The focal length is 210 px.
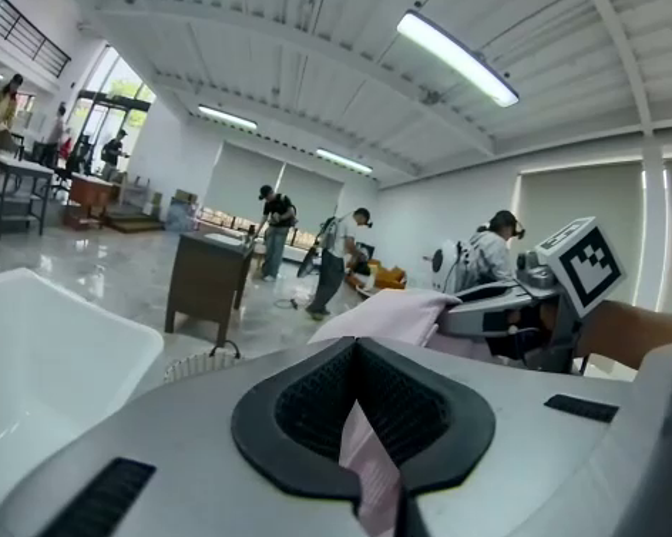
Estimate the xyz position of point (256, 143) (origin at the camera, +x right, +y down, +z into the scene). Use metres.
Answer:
(-1.866, -2.795, 4.238)

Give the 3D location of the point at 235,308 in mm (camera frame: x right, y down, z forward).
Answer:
(-1077, 450, 2245)

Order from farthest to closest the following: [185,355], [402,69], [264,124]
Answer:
[264,124], [402,69], [185,355]

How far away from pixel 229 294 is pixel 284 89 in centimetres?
298.9

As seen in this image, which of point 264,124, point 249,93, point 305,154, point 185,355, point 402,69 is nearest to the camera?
point 185,355

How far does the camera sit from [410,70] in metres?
1.537

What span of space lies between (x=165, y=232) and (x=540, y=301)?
5687 millimetres

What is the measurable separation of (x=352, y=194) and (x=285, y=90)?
113.53 inches

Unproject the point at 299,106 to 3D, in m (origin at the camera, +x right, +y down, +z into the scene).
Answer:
(-0.649, -2.635, 2.891)

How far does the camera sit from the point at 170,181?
405.6cm

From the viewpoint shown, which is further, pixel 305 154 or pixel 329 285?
pixel 305 154

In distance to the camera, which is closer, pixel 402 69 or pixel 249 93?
pixel 402 69

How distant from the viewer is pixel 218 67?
213.2cm

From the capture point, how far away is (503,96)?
43.51 inches

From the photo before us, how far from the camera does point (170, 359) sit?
1197mm

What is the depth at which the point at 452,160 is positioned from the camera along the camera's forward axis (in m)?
3.025

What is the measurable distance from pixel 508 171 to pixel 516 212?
2.083 feet

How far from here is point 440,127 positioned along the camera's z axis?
2.376 m

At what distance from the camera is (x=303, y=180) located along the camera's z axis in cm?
467.4

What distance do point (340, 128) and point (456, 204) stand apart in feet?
8.036

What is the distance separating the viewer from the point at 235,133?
4084 millimetres

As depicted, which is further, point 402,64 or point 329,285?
point 329,285

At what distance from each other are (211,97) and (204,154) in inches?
61.48
